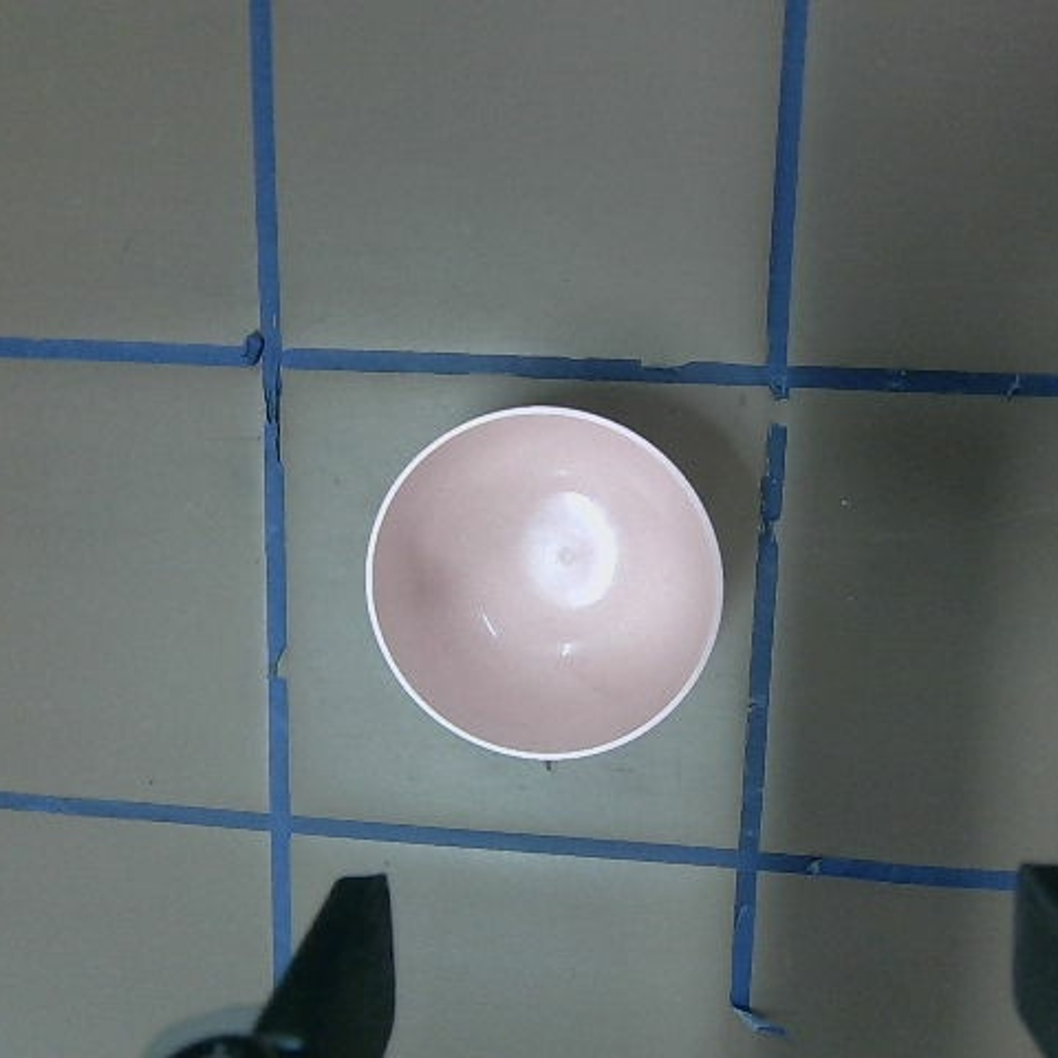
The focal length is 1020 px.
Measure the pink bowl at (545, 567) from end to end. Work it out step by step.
Real size ~ 14.9 cm
Endpoints: (366, 584), (721, 584)
Size in pixels = 721 - 366 = 355 px
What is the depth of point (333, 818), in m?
0.525
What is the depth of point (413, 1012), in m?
0.541
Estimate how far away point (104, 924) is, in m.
0.549
